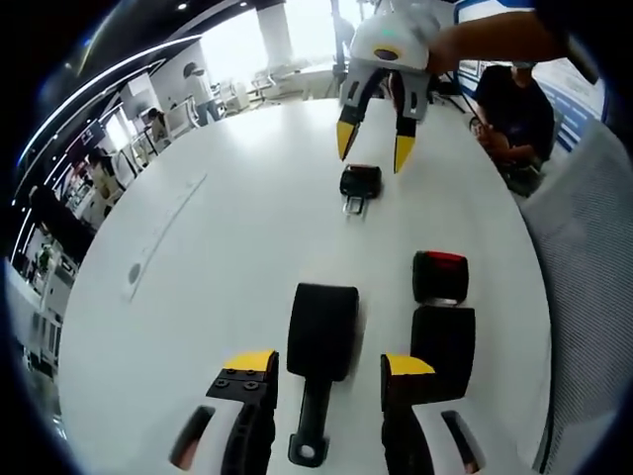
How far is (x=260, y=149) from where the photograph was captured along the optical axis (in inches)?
14.46

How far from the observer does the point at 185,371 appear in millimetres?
152

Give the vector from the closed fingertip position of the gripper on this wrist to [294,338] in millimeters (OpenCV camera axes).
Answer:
(-27, 3, 26)

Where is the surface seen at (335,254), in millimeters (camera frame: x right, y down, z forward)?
(10, 1, 210)

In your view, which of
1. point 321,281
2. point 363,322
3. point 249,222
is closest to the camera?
point 363,322

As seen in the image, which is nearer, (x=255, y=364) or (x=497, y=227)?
(x=255, y=364)

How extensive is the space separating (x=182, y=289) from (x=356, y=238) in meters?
0.21

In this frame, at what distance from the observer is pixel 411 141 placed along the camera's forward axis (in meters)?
0.20

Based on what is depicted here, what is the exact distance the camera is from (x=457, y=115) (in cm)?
43.0

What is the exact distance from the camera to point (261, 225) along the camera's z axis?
0.25 metres

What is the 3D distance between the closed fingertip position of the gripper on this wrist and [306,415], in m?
0.07

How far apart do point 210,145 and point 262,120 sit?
0.17 m

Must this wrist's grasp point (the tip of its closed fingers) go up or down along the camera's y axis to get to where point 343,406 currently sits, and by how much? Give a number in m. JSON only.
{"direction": "down", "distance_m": 0.061}

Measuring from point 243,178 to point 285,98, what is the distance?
3.35 m

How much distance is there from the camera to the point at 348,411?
0.422 feet

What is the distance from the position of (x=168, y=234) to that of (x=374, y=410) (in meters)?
0.36

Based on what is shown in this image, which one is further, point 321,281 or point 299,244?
point 299,244

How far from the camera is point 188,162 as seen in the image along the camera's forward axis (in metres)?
0.42

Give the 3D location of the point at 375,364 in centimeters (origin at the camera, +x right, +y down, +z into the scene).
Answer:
(3.9, 8.9, 14.8)

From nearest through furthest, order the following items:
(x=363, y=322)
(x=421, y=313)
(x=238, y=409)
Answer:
1. (x=238, y=409)
2. (x=421, y=313)
3. (x=363, y=322)

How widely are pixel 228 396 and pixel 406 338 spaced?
142 mm

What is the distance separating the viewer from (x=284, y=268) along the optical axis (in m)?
0.21

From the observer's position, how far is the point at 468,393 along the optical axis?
0.385 ft

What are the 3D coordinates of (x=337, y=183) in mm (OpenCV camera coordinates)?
(16, -95, 273)

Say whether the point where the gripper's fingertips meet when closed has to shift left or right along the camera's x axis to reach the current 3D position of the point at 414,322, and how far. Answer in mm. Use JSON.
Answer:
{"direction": "right", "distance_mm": 64}

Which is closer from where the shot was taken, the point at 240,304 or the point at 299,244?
the point at 240,304

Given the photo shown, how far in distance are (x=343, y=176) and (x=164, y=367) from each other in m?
0.31
